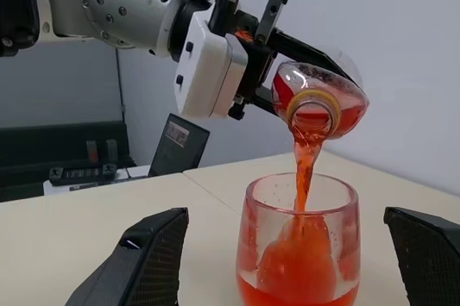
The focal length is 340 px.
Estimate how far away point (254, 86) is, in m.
0.229
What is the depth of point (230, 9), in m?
0.183
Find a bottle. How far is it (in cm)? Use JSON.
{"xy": [320, 105], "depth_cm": 19.4}
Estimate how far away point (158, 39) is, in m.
0.239
